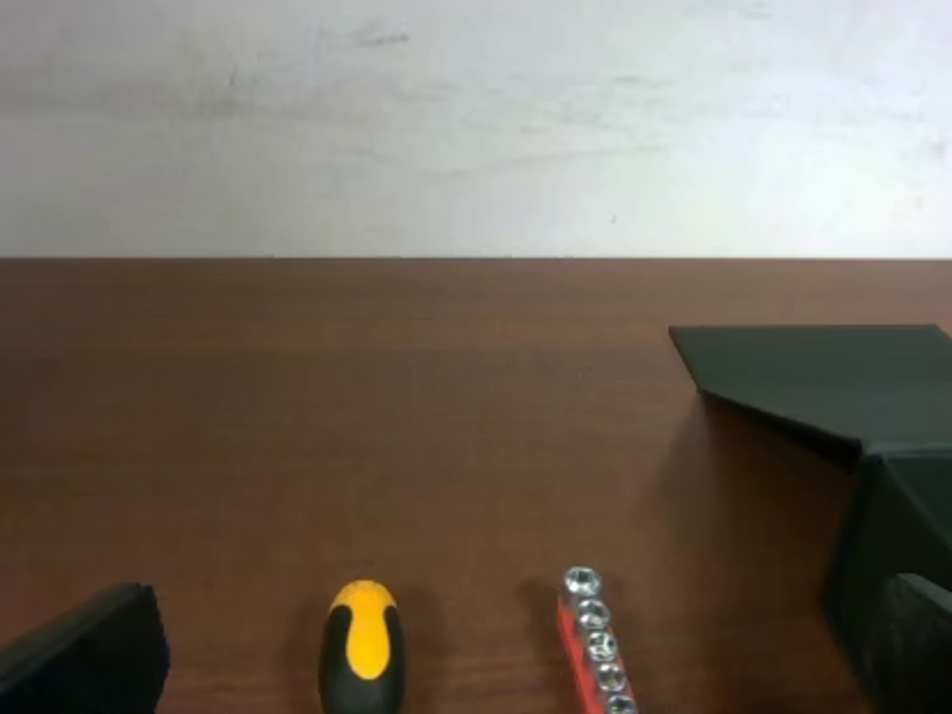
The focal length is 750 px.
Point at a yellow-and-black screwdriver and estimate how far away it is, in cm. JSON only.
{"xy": [360, 678], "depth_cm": 25.3}
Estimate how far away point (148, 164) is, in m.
0.573
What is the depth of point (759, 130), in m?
0.603
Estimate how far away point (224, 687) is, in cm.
28.1
